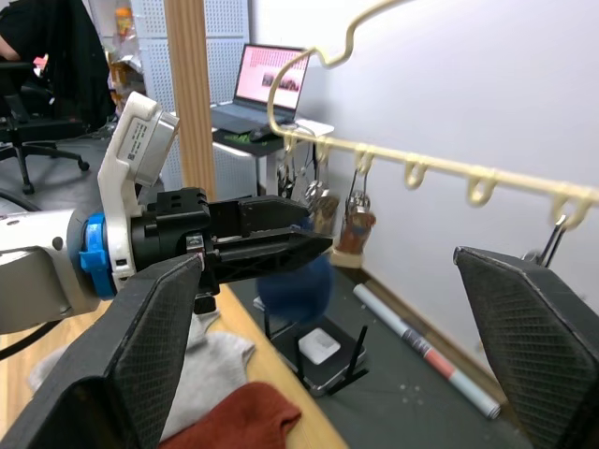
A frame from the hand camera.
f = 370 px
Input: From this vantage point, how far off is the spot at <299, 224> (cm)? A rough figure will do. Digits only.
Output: 25
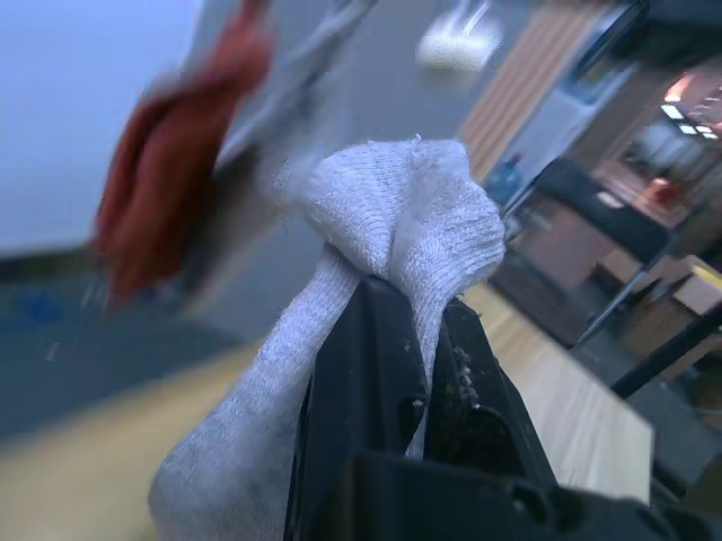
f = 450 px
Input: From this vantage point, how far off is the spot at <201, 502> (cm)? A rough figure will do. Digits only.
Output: 8
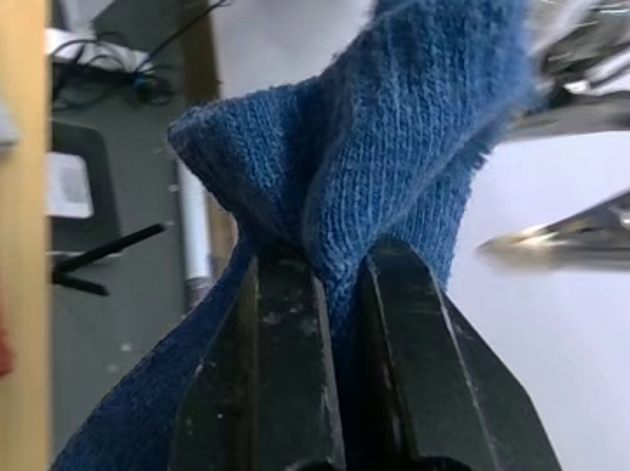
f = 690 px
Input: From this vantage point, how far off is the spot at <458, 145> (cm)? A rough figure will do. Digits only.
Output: 9
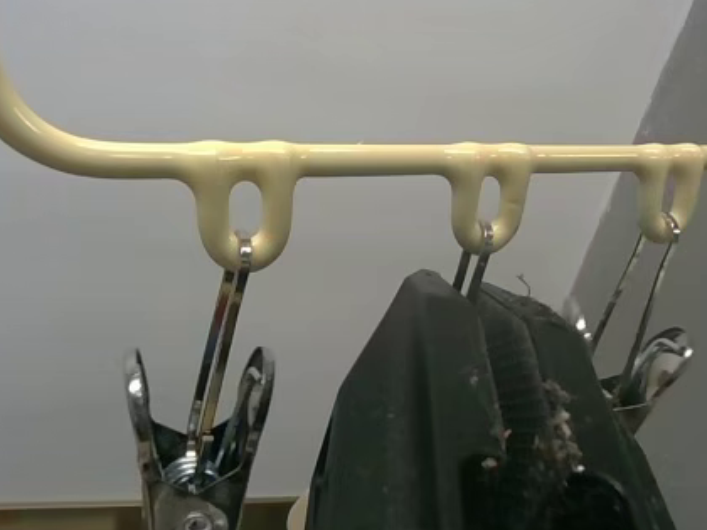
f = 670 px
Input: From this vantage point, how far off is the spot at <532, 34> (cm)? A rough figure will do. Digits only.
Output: 75
